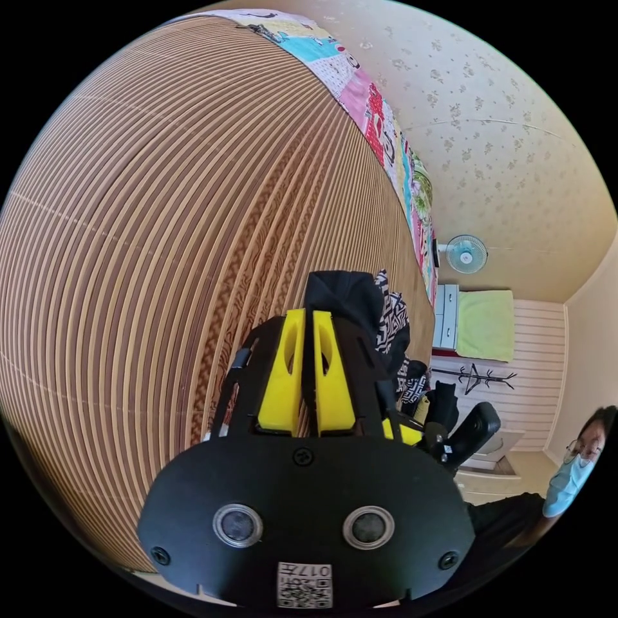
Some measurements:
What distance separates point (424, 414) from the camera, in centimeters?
It's about 68.2 centimeters away.

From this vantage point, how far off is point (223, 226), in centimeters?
About 12.2 centimeters from the camera.

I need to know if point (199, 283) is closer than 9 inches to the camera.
Yep

